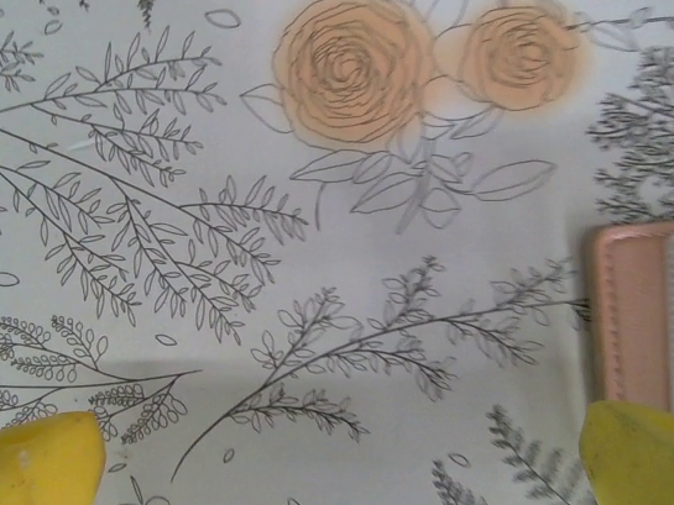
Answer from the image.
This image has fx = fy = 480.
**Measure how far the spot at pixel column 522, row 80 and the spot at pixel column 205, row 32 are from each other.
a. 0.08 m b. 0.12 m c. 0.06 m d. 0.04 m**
a.

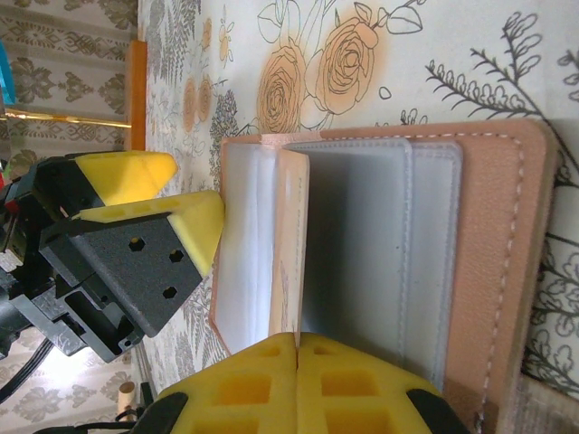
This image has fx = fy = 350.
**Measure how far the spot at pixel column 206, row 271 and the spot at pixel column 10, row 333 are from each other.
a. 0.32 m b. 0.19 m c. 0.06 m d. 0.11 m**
d.

